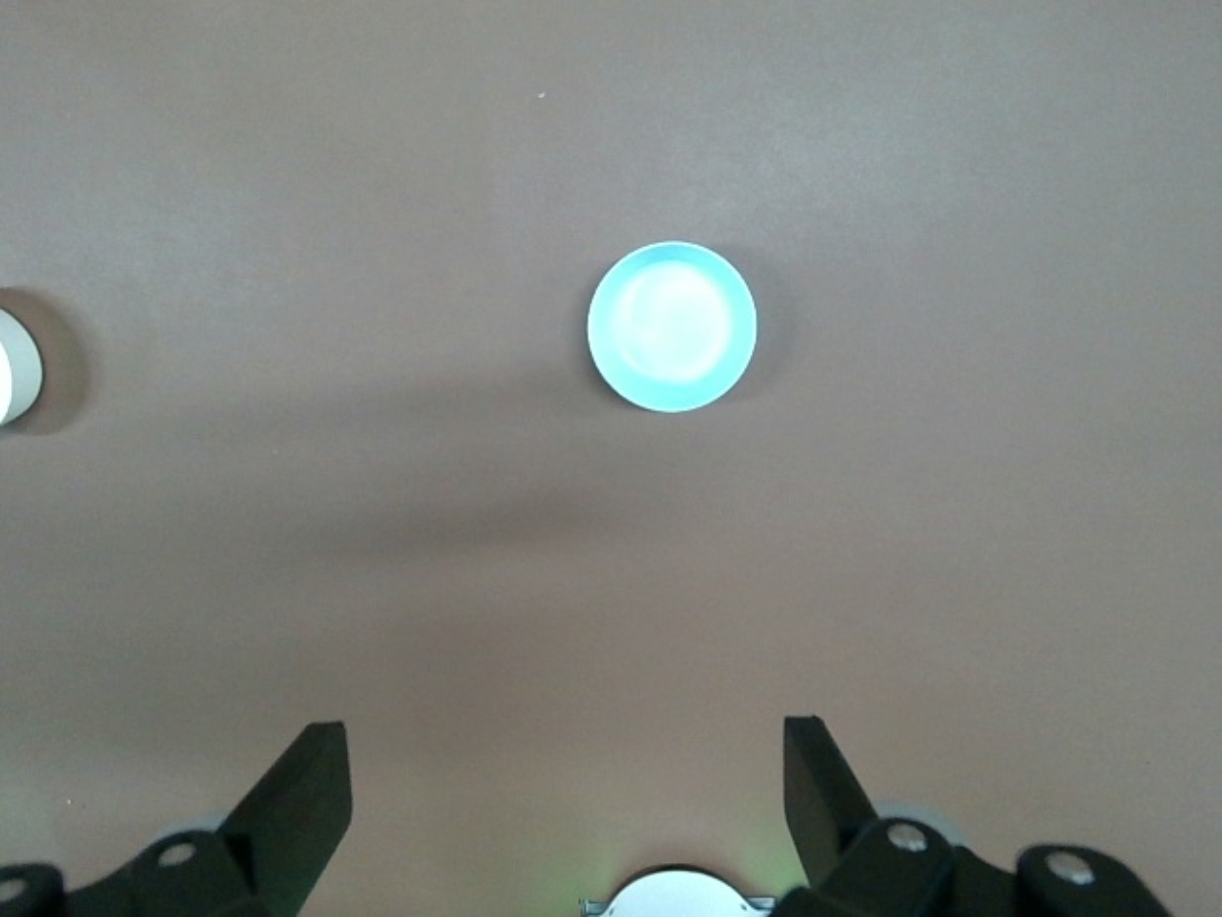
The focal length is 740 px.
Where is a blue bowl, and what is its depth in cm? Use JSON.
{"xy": [669, 325], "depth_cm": 56.2}
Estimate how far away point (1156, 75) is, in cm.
49.9
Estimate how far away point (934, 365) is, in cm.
56.1
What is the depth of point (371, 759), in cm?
69.2
